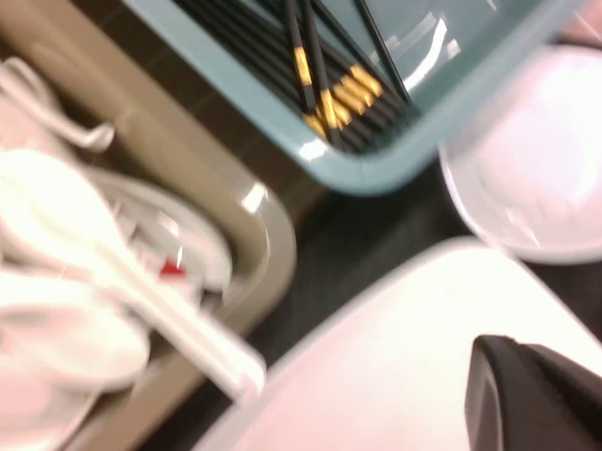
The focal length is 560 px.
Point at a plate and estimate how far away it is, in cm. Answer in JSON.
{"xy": [385, 350], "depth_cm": 31.4}
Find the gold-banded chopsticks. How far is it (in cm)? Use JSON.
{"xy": [330, 106], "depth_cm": 32.5}
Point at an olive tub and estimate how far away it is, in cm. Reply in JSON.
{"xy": [273, 238], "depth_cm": 24.3}
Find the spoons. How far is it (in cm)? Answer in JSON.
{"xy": [54, 213], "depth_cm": 26.1}
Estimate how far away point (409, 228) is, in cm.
33.2
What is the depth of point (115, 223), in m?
0.260
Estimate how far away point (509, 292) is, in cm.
32.3
